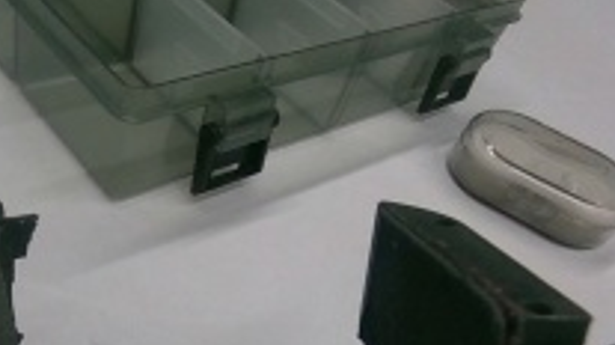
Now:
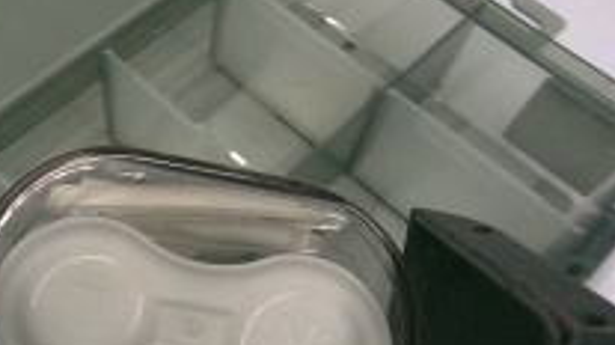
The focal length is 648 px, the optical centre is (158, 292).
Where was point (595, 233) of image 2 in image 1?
[470, 28]
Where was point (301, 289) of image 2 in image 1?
out of view
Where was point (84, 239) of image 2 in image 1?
out of view
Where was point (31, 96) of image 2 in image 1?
out of view
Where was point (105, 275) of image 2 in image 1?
out of view
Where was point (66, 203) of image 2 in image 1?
out of view
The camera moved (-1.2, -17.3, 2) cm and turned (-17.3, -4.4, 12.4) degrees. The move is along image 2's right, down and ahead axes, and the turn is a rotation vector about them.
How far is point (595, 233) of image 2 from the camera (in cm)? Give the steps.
Same point in image 1: (470, 28)
Lens distortion: small
Without the rotation = (470, 28) rotated by (17.3, 4.4, -12.4) degrees = (506, -352)
Disparity in y = -352 - 233 = -585 px
Pixels from centre = -352 - 292 = -644 px
Depth = (focal length * move down - pixels from centre * move ahead) / disparity = (648 * (-17.3) - (-644) * 2) / (-585) = (-11210.4 - (-1288)) / (-585) = -9922.4 / (-585) = 17.0 cm
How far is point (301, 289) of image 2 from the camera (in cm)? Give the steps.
Same point in image 1: out of view, so can't triangulate
Depth: about 8.0 cm
